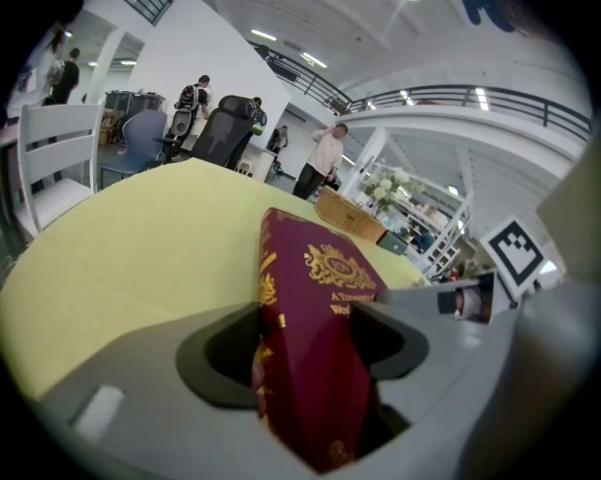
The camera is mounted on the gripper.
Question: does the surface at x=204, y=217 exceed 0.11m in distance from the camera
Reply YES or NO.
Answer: YES.

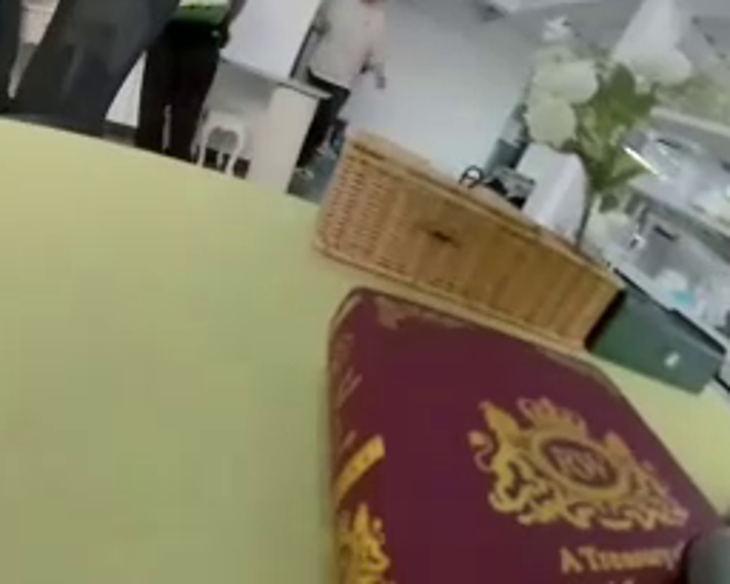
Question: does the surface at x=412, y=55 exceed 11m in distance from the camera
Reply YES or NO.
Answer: NO.

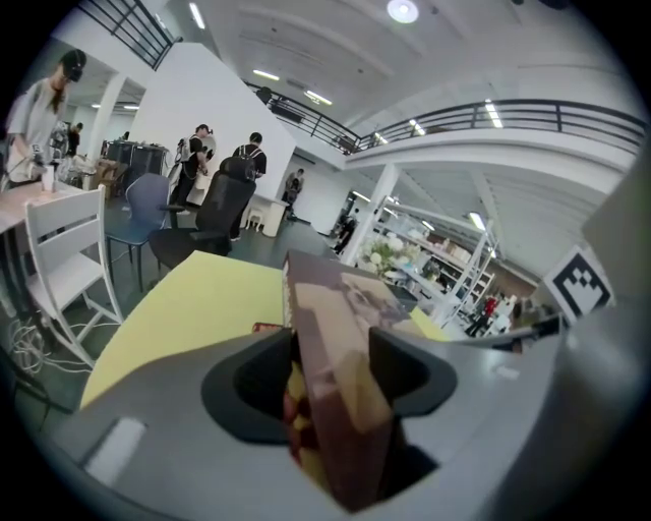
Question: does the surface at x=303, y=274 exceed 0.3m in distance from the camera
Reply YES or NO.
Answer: NO.

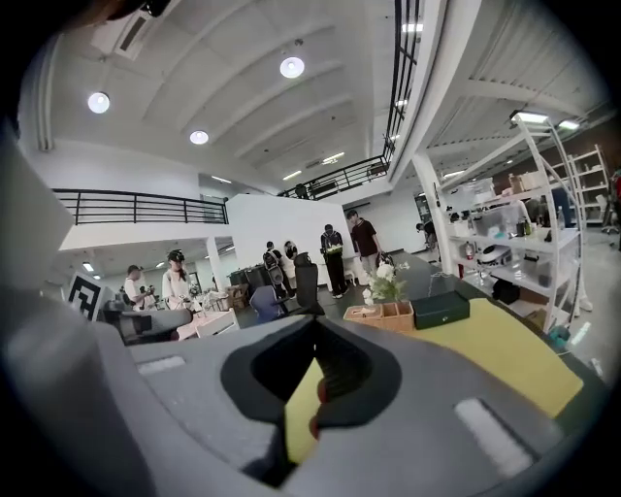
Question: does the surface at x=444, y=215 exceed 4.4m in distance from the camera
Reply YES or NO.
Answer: NO.

